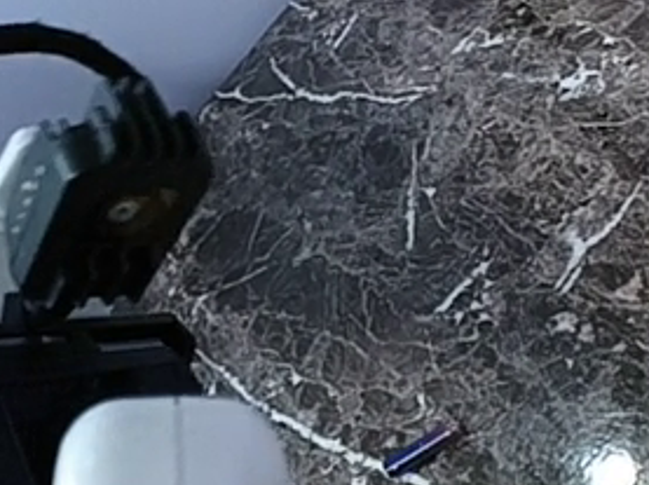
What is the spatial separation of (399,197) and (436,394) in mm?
150

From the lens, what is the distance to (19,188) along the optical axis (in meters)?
0.17

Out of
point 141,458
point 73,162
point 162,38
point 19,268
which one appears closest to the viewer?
point 141,458

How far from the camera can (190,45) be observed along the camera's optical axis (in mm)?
790

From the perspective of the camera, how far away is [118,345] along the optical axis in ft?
0.72

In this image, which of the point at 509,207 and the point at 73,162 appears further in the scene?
the point at 509,207

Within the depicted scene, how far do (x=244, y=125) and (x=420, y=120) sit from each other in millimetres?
208

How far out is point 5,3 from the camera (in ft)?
2.24

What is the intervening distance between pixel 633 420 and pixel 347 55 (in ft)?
1.35

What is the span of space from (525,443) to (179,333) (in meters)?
0.19

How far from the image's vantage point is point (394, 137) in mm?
549

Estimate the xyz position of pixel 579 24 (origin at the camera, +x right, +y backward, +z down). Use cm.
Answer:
(16.7, -48.6, -13.4)

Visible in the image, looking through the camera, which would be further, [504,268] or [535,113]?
[535,113]

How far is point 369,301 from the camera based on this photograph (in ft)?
1.56

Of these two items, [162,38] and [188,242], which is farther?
[162,38]

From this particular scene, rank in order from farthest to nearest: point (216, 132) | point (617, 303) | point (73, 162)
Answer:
1. point (216, 132)
2. point (617, 303)
3. point (73, 162)

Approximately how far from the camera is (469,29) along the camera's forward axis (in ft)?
1.84

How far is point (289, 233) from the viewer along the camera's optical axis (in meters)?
0.56

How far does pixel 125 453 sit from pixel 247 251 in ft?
1.69

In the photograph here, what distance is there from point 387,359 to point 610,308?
128 millimetres

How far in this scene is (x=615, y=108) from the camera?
43.2 cm

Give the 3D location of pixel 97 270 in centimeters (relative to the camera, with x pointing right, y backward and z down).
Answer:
(-5.4, -18.5, 0.7)

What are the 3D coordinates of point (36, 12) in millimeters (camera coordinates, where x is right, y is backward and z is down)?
(-268, -700, -217)
